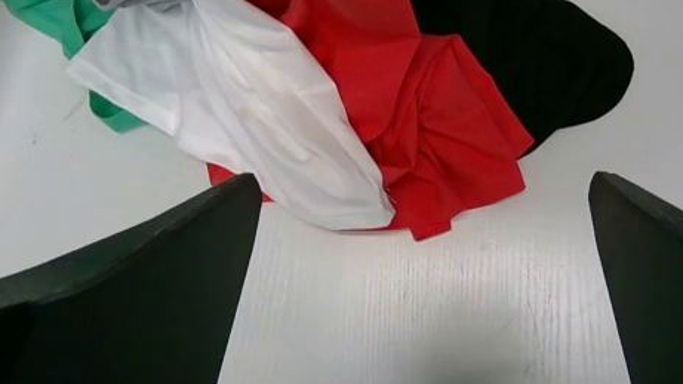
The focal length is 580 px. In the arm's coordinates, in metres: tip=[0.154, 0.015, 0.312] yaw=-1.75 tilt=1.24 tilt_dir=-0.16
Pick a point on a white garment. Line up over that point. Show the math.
White garment: at (206, 68)
Spot straight below the gripper: (455, 286)
Gap right in the picture ≈ -0.181 m
Gap up in the picture ≈ 0.152 m
Picture right, in the arm's axes = (cos(yaw), sin(yaw)) = (cos(-1.75), sin(-1.75)) = (-0.178, -0.984)
Picture up, in the arm's axes = (-sin(yaw), cos(yaw)) = (0.984, -0.178)
Move = gap right * picture right + gap up * picture up = -0.181 * (-0.178, -0.984) + 0.152 * (0.984, -0.178) = (0.182, 0.151) m
Goal = tip + move = (0.154, 0.015) + (0.182, 0.151) = (0.336, 0.166) m
Distance to move = sqrt(0.182^2 + 0.151^2) = 0.236 m
Lined up before the move (within 0.02 m)? 0.236 >= 0.02, so no
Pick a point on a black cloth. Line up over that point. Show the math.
Black cloth: at (559, 65)
Spot straight below the gripper: (455, 286)
Gap right in the picture ≈ 0.089 m
Gap up in the picture ≈ 0.173 m
Picture right, in the arm's axes = (cos(yaw), sin(yaw)) = (cos(-1.75), sin(-1.75)) = (-0.178, -0.984)
Picture up, in the arm's axes = (-sin(yaw), cos(yaw)) = (0.984, -0.178)
Move = gap right * picture right + gap up * picture up = 0.089 * (-0.178, -0.984) + 0.173 * (0.984, -0.178) = (0.154, -0.118) m
Goal = tip + move = (0.154, 0.015) + (0.154, -0.118) = (0.308, -0.103) m
Distance to move = sqrt(0.154^2 + (-0.118)^2) = 0.194 m
Lined up before the move (within 0.02 m)? 0.194 >= 0.02, so no
